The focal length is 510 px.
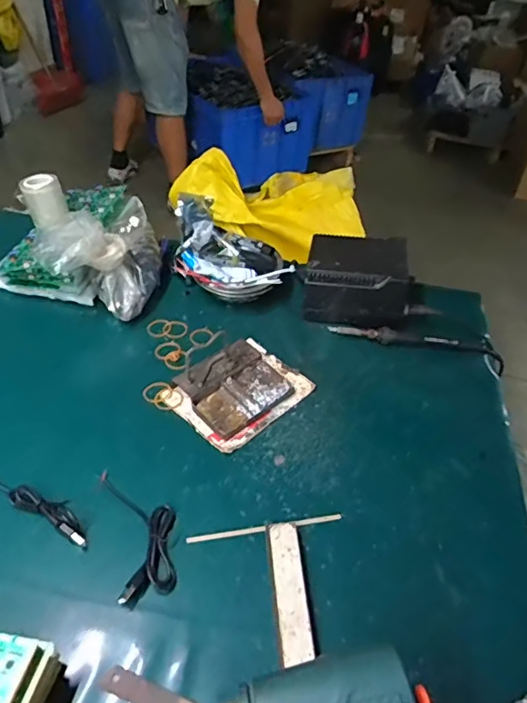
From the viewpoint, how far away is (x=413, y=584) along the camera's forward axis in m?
0.461

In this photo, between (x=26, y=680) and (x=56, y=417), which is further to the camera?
(x=56, y=417)

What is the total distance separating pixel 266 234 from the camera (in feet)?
3.785

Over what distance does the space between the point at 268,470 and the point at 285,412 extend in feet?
0.278

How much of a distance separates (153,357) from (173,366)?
1.39 inches

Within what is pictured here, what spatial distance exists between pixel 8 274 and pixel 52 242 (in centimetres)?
11.0

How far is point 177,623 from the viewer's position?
17.16 inches

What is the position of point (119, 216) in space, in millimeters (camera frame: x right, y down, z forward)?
(-229, -216, 825)

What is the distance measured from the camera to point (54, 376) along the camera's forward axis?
0.617 metres

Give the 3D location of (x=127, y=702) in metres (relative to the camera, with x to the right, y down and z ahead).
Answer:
(-0.101, 0.263, 0.392)

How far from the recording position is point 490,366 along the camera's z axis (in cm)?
69.2

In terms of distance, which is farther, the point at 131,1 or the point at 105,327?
the point at 131,1

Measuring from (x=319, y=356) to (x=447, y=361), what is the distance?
178 mm

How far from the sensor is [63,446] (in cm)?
55.6

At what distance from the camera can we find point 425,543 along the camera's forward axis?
0.492 meters

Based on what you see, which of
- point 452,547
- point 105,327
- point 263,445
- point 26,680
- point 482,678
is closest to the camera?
point 26,680

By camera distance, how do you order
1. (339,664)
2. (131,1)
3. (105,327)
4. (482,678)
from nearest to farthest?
(339,664) → (482,678) → (105,327) → (131,1)

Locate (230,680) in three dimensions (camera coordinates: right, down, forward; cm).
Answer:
(-2.5, 25.8, 40.4)

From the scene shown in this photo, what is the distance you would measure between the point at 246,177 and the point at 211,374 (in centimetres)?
220.1

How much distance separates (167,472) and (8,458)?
16.0cm

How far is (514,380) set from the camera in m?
1.759

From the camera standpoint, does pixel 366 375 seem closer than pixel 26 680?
No

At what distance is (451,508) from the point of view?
519mm
